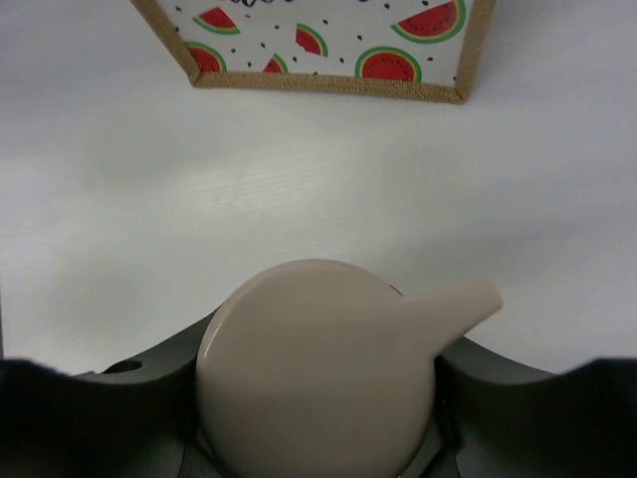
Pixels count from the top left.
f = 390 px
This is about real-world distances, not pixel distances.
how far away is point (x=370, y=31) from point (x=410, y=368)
Approx. 0.233 meters.
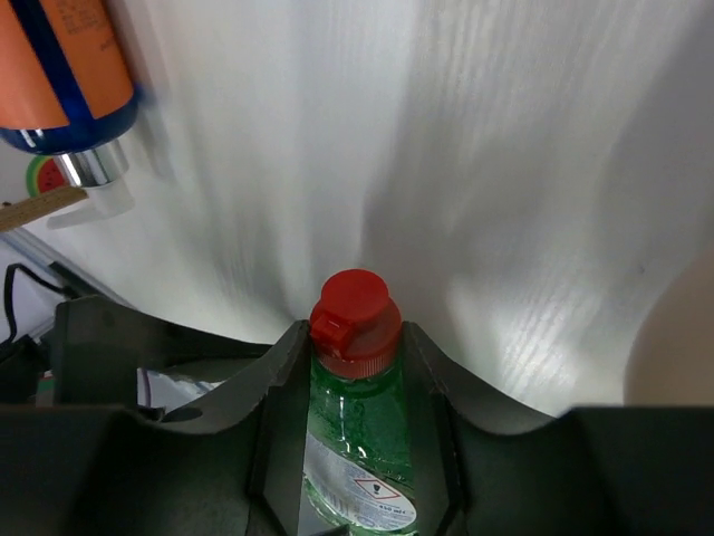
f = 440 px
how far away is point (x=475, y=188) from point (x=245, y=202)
Approx. 0.116 meters.
